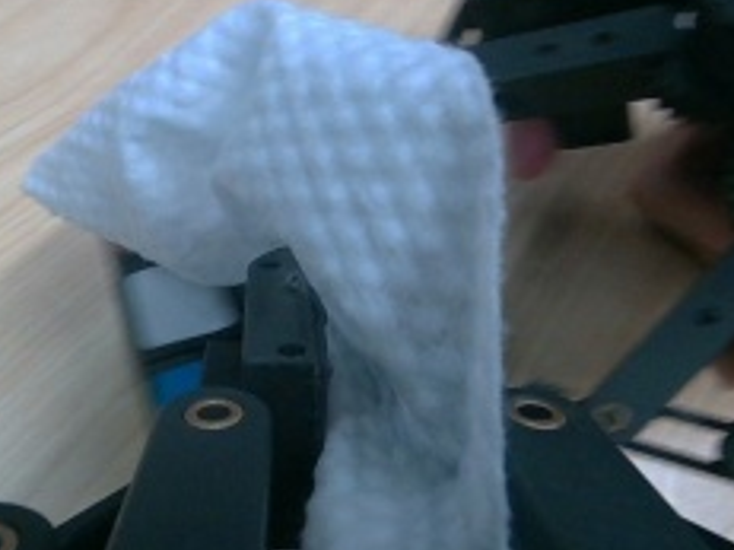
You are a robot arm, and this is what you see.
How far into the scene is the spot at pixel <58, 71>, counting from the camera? Looks like 20 cm.
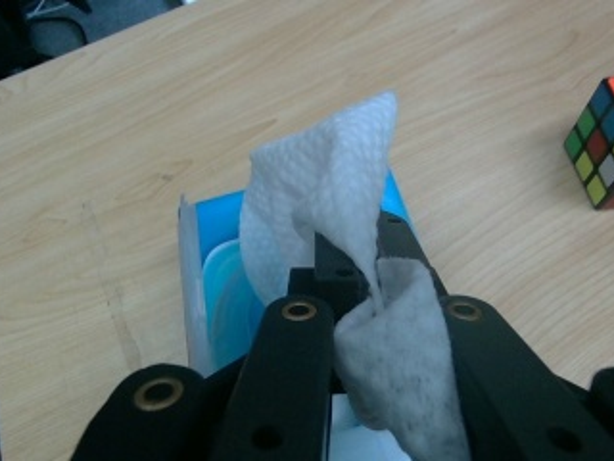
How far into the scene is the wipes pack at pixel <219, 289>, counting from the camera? Looks like 18 cm.
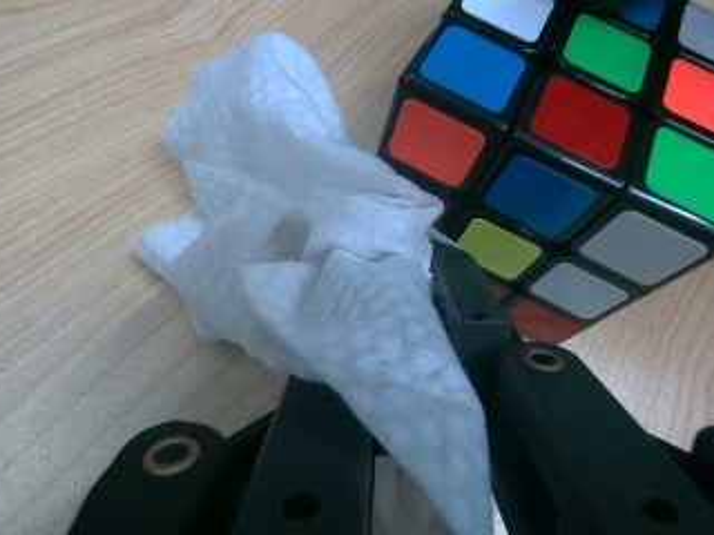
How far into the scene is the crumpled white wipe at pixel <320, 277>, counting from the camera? Looks like 7 cm.
